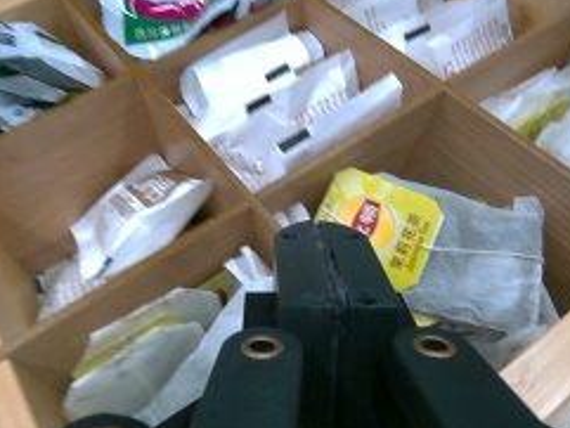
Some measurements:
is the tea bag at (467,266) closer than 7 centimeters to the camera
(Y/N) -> N
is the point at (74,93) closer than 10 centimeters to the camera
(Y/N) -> N
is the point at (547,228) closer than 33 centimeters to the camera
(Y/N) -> Y
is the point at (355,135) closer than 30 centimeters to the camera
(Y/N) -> Y
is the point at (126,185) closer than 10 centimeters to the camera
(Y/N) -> N
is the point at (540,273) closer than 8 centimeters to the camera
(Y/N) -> N
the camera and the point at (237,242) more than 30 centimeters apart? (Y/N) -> N
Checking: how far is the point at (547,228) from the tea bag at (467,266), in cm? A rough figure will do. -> approx. 3 centimeters
